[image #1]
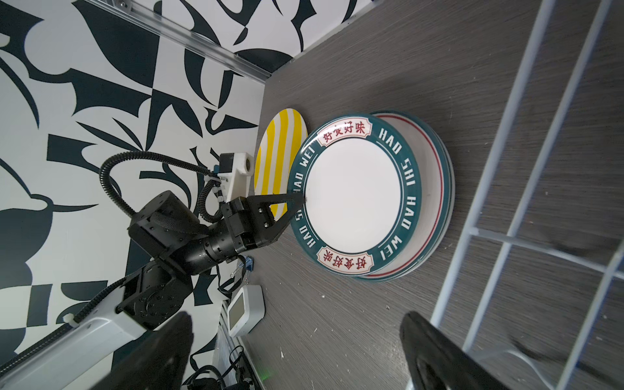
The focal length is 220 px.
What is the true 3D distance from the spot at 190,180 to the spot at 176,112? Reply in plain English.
Best guess: 0.183 m.
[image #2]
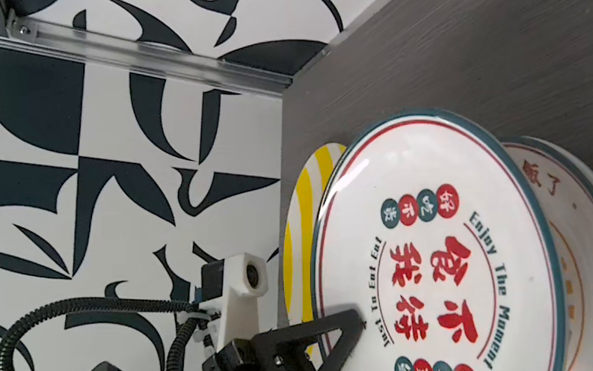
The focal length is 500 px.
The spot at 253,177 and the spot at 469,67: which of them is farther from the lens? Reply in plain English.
My answer is the spot at 253,177.
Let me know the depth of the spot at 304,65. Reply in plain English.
It's 0.826 m away.
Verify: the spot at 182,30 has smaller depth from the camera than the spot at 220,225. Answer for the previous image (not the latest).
No
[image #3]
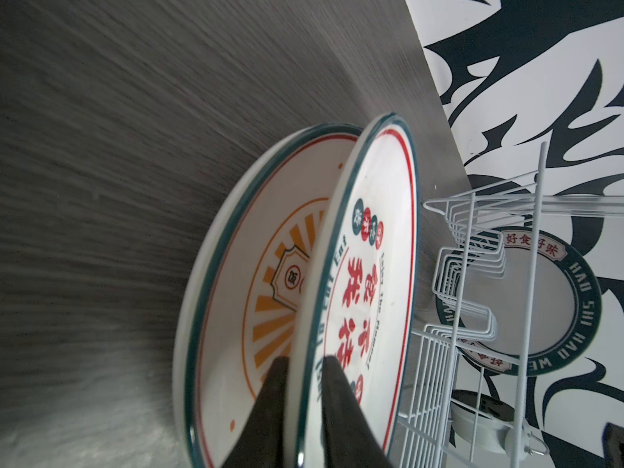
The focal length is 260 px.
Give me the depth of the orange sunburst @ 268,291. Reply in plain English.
The orange sunburst @ 268,291 sits about 0.130 m away.
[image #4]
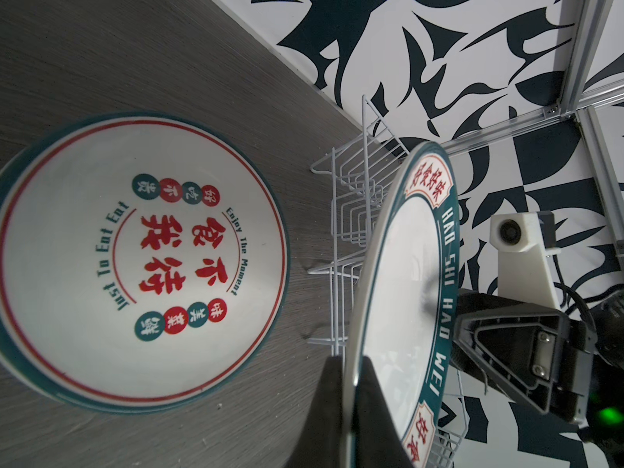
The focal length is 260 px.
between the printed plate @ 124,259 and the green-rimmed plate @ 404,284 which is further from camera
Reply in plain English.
The printed plate is farther.
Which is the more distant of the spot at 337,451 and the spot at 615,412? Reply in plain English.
The spot at 615,412 sits farther back.
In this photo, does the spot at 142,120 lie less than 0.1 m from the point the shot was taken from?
No
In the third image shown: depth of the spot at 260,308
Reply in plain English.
Estimated at 0.127 m.
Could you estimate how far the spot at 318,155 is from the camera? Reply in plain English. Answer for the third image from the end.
I'd say 0.637 m.
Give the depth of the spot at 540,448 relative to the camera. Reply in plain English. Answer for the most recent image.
Maybe 0.570 m.
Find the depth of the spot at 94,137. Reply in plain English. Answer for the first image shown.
Roughly 0.541 m from the viewpoint.
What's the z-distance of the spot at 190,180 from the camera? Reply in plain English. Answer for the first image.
That's 0.670 m.
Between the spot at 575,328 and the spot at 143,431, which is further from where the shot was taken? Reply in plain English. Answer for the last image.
The spot at 143,431 is farther.
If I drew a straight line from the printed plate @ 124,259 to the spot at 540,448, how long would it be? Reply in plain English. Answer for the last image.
That's roughly 0.891 m.
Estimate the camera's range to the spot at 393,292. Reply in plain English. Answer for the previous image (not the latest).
It's roughly 0.210 m from the lens.
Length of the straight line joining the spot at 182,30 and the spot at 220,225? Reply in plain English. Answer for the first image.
~0.571 m
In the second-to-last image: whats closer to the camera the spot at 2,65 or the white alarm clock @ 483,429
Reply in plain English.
the spot at 2,65
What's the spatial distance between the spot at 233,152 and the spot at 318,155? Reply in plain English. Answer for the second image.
Roughly 0.246 m in a straight line.
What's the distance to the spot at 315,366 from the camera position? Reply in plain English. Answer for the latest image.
0.350 m.
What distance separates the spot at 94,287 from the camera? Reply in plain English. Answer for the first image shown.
It's about 0.576 m away.
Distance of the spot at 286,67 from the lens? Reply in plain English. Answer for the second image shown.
0.843 m.
